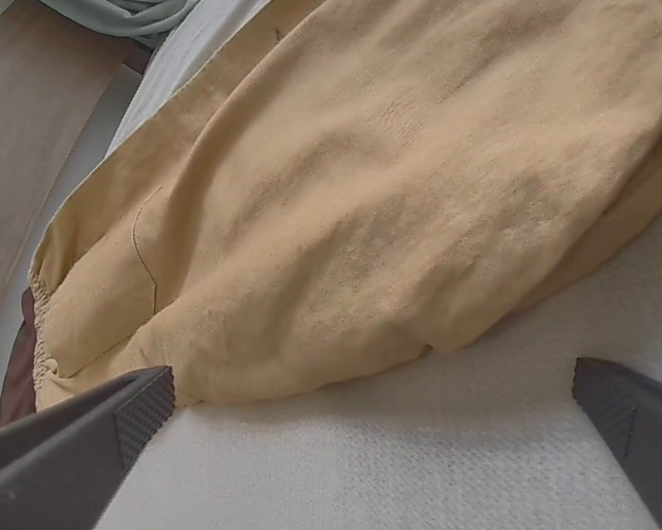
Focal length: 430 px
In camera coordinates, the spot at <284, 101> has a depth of 20.5 cm.
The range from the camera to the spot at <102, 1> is 99.3 cm.
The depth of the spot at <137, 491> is 24.0 cm.
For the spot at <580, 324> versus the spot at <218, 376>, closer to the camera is the spot at <580, 324>.
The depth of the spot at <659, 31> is 6.4 cm.
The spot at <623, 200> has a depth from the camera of 7.2 cm.
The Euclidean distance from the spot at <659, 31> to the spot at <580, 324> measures 6.5 cm.
